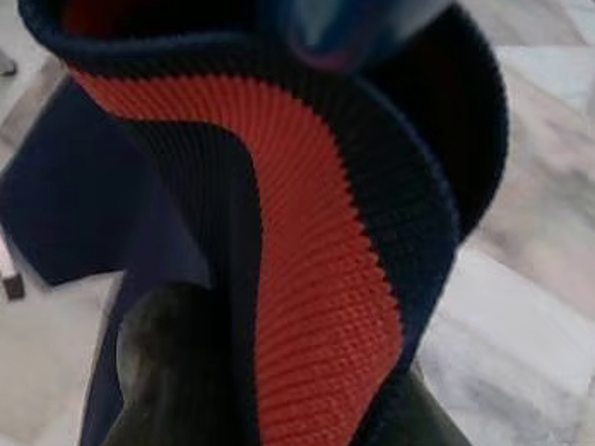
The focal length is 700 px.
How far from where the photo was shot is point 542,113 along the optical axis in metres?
1.17

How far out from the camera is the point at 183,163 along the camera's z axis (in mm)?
71

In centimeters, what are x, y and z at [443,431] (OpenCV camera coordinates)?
(1.3, 1.9, 6.4)

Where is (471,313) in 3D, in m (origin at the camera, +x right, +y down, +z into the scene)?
(0.225, 0.120, 0.930)

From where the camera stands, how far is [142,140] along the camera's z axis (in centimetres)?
6.9

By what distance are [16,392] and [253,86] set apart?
0.84m

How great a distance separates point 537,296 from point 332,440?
37.74 inches

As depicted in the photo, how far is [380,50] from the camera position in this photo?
6.5 cm

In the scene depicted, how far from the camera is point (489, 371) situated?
34.71 inches

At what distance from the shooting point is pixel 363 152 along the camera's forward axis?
0.07m

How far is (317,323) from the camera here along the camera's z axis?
5.7cm

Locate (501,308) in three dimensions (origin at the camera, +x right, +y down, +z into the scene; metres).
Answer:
(0.266, 0.114, 0.939)

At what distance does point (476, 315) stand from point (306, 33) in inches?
35.67

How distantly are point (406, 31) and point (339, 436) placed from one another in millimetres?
36

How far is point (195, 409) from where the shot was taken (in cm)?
6.1

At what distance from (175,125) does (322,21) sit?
0.02 m

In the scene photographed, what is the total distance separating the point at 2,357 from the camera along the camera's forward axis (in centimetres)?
82.3
